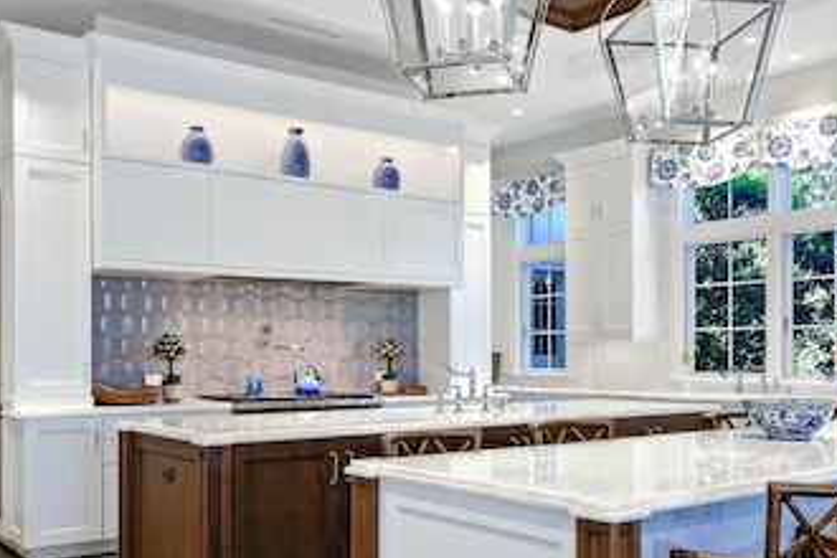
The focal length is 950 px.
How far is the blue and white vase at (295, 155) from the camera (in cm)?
653.1
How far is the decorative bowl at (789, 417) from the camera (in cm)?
342.0
